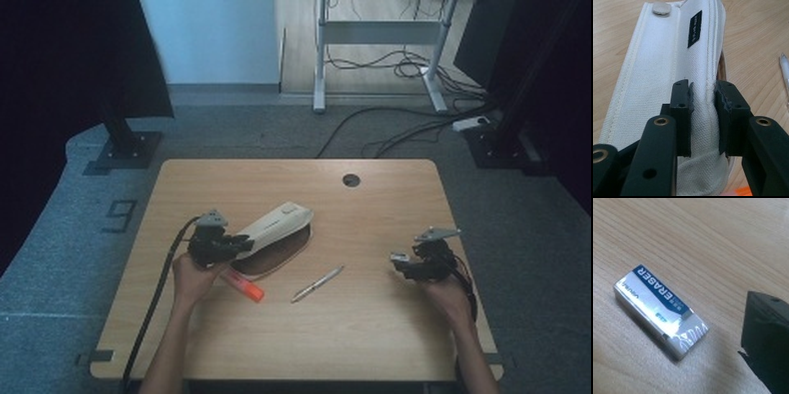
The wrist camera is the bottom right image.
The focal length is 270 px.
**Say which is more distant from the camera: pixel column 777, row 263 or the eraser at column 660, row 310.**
Pixel column 777, row 263, by depth.

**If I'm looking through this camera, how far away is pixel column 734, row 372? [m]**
Looks like 0.120 m.

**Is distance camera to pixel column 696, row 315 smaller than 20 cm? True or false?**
true

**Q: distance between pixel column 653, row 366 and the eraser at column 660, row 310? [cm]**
Roughly 2.5 cm.

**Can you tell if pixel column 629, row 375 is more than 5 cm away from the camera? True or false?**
true

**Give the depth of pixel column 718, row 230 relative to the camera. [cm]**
15.1 cm or so.

